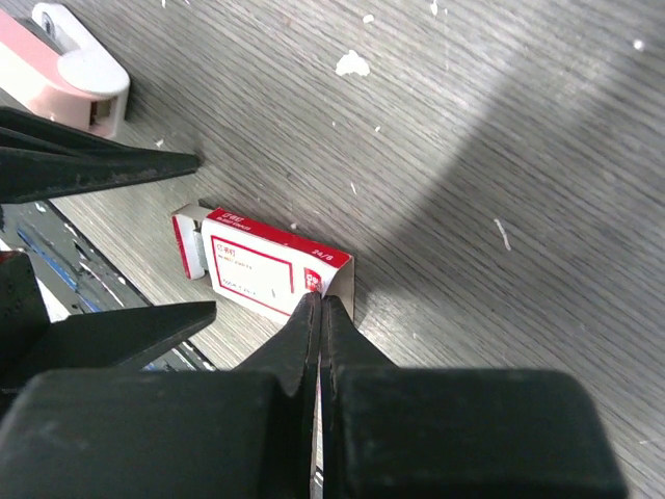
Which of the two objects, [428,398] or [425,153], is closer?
[428,398]

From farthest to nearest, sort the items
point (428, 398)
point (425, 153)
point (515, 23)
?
point (425, 153) > point (515, 23) > point (428, 398)

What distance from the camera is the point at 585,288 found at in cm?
10.8

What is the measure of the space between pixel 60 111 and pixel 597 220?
19.2 centimetres

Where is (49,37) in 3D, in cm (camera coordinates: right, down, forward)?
(-12.0, -9.3, 17.4)

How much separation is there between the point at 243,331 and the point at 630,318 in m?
0.163

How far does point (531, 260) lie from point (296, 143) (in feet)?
0.274

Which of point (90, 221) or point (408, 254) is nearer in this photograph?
point (408, 254)

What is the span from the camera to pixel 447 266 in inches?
5.07

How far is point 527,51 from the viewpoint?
0.306 ft

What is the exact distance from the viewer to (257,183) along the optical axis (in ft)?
0.528

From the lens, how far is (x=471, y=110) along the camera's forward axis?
10.5 cm

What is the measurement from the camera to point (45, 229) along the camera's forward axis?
311 millimetres

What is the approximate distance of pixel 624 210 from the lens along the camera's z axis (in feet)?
0.313

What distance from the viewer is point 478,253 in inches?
4.76

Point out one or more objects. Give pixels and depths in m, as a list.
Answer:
- box [265, 265]: 0.159 m
- stapler [62, 68]: 0.160 m

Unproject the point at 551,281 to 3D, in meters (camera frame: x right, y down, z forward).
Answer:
(0.062, 0.007, 0.112)

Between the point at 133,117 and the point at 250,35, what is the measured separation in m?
0.085
